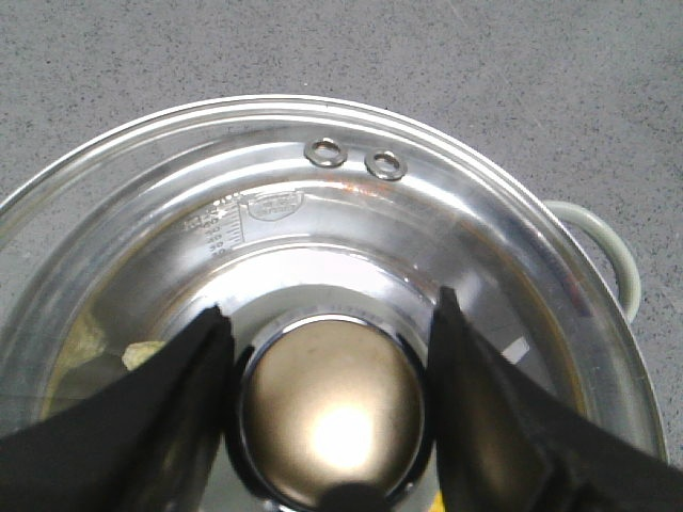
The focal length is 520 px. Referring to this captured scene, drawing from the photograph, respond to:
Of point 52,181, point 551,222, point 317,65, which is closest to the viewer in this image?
point 52,181

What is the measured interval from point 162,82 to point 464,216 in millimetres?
294

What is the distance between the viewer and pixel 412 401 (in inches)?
4.13

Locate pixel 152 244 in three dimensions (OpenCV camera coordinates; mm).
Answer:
(-73, 5, 202)

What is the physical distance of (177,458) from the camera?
0.278ft

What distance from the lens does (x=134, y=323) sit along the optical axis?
206mm

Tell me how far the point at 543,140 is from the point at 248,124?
0.979 feet

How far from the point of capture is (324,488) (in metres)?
0.095

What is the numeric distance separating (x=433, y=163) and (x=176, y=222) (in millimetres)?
105

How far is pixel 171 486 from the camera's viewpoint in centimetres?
8.2

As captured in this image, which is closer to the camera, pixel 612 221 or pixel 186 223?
pixel 186 223

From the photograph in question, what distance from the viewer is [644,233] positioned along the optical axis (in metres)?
0.398

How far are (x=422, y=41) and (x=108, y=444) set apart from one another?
449 mm

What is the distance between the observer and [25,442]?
0.217 ft

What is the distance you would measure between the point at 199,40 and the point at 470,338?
0.401m

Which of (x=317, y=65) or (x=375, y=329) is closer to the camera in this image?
(x=375, y=329)

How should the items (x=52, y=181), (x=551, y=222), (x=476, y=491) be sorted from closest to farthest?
(x=476, y=491), (x=52, y=181), (x=551, y=222)

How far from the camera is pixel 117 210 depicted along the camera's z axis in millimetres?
197

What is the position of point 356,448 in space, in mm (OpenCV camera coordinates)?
(3, 41, 99)

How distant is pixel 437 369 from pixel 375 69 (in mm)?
365

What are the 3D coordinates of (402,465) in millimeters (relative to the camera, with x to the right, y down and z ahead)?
(11, 44, 99)

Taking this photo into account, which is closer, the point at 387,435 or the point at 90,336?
the point at 387,435

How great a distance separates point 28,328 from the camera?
0.186 metres
